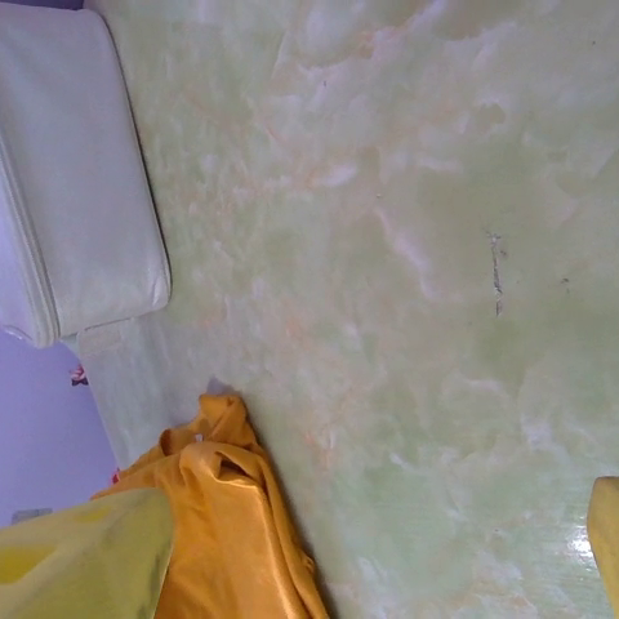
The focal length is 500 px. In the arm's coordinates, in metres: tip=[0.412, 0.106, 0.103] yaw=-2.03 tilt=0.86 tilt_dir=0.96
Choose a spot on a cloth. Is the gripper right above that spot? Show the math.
Cloth: pixel (241, 564)
Spot straight below the gripper: (600, 367)
Gap right in the picture ≈ -0.222 m
Gap up in the picture ≈ -0.219 m
Picture right, in the arm's axes = (cos(yaw), sin(yaw)) = (cos(-2.03), sin(-2.03)) = (-0.443, -0.896)
Picture up, in the arm's axes = (-sin(yaw), cos(yaw)) = (0.896, -0.443)
Move = gap right · picture right + gap up · picture up = -0.222 · (-0.443, -0.896) + (-0.219) · (0.896, -0.443) = (-0.098, 0.296) m
Target = tip + move = (0.412, 0.106) + (-0.098, 0.296) = (0.314, 0.402) m
Length of the move = √((-0.098)² + 0.296²) = 0.312 m
Lined up (within 0.02 m)? 0.312 ≥ 0.02, so no
